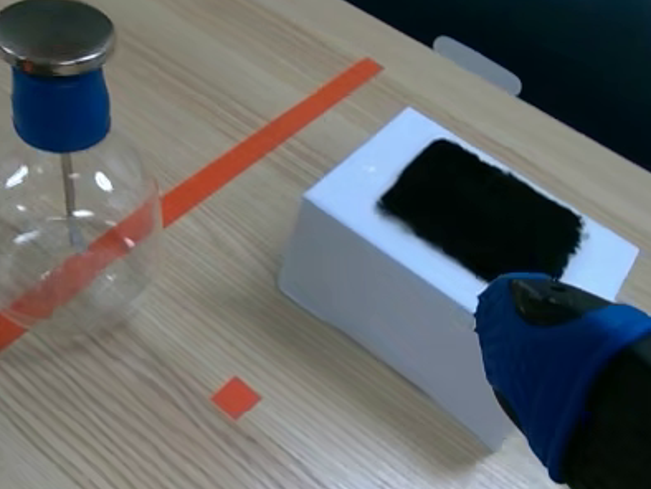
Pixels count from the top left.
What's the depth to the metal cap at (52, 32) in cm?

24.3 cm

Estimate the camera's range to pixel (106, 286). Use cm.

30.5 cm

What distance separates pixel (37, 422) from the camera in cm?

29.9 cm

